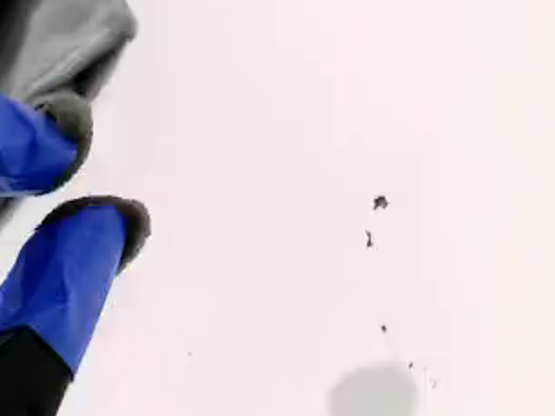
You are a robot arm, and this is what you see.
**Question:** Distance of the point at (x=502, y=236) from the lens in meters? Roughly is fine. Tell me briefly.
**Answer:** Somewhere near 0.16 m.

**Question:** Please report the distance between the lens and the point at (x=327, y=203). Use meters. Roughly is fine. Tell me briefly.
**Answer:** Close to 0.20 m.

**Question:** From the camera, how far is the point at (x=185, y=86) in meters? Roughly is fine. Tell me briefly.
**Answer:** Around 0.27 m.

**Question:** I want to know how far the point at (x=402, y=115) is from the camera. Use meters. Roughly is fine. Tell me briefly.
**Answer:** Maybe 0.19 m.

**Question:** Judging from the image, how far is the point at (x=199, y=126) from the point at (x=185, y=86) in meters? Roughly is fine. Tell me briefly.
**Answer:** Looks like 0.02 m.

